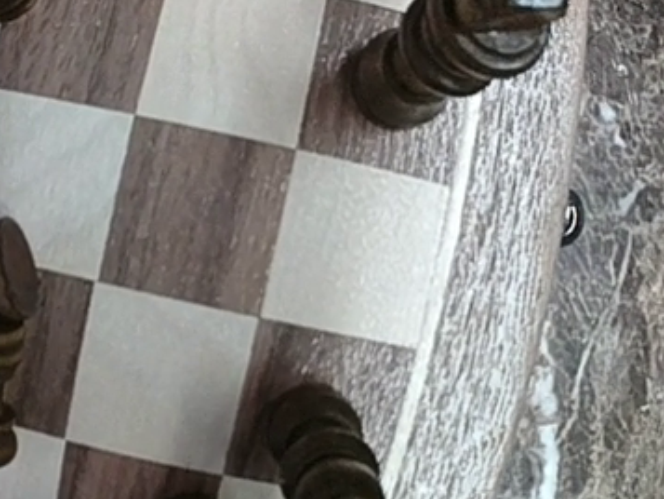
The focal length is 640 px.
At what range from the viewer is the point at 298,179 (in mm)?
113

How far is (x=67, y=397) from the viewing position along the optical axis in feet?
0.351

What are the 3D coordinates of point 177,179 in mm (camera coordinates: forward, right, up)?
(109, -27, 12)

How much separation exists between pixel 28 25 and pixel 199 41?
0.107 feet

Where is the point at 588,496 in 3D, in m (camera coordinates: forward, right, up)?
(0.153, 0.070, -0.064)

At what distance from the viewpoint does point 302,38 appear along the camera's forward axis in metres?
0.113

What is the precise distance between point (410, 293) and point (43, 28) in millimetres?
84

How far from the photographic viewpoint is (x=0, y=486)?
10.5 centimetres

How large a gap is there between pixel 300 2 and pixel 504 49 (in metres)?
0.054

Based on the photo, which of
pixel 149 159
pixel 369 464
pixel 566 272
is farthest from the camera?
pixel 566 272

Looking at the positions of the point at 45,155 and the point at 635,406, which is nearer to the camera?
the point at 45,155

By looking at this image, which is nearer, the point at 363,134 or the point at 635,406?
the point at 363,134

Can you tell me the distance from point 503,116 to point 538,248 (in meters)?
0.026

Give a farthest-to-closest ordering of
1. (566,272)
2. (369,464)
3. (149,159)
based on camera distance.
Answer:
(566,272) → (149,159) → (369,464)

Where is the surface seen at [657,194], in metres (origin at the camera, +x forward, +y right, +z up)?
(0.153, 0.086, 0.013)

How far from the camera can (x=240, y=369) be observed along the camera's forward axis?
112 mm

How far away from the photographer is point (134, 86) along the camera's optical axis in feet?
0.353

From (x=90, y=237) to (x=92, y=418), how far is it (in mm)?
33

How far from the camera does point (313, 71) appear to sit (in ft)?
0.371

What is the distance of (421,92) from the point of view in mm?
99

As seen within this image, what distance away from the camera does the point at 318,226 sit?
114 millimetres

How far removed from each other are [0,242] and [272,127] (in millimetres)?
51

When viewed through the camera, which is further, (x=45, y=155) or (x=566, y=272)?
(x=566, y=272)
